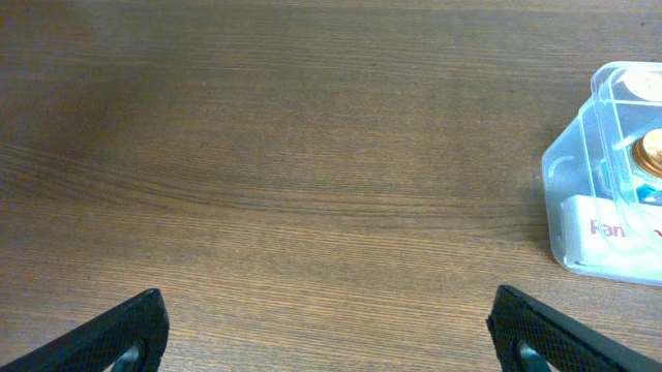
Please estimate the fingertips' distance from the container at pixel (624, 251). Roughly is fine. Roughly 26 centimeters.
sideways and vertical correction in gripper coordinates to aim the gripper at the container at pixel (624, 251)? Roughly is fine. Right by 21 centimeters, down by 8 centimeters.
